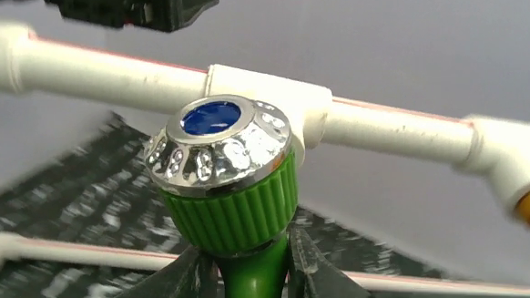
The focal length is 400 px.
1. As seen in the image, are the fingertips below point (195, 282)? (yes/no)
No.
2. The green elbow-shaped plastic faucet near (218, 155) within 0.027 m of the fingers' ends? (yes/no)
No.
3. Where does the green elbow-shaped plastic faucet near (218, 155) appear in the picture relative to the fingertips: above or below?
Above.
